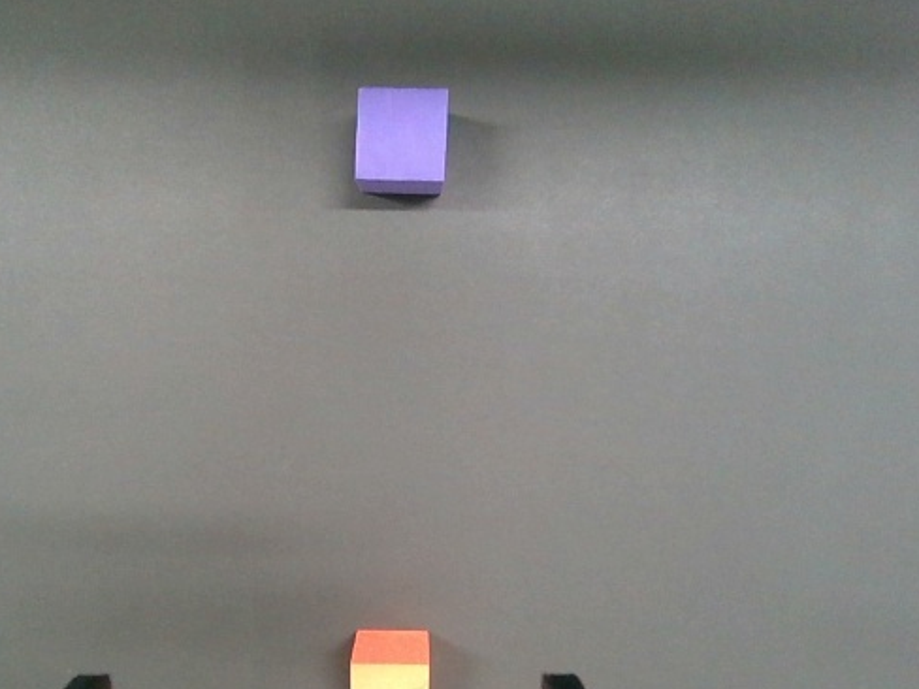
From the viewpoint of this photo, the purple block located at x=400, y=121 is 49 cm away.
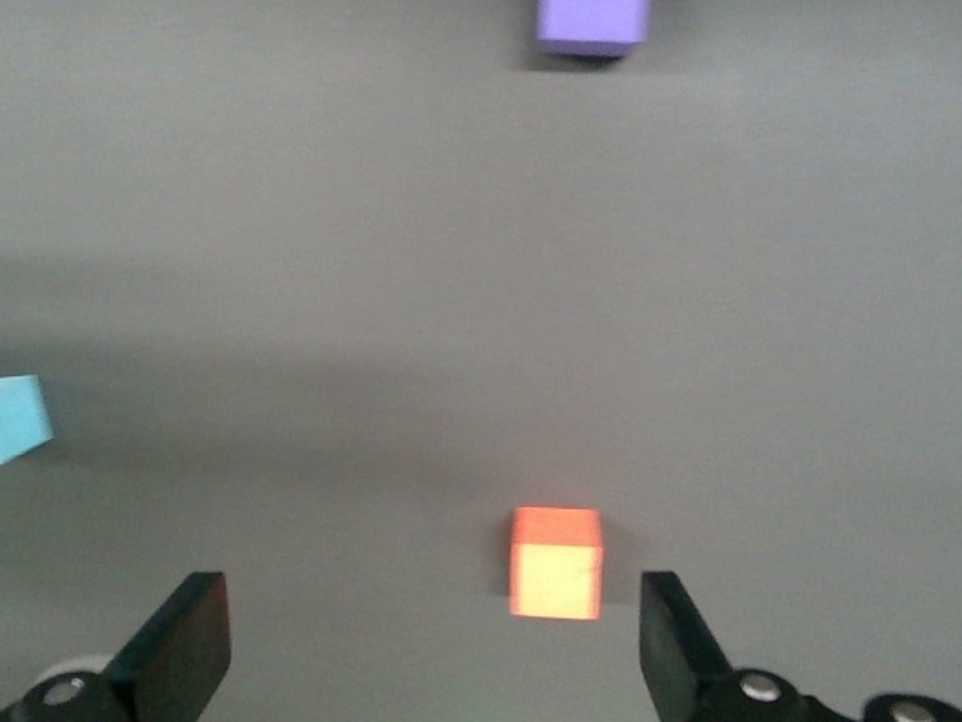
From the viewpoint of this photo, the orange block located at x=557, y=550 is 54 cm away.
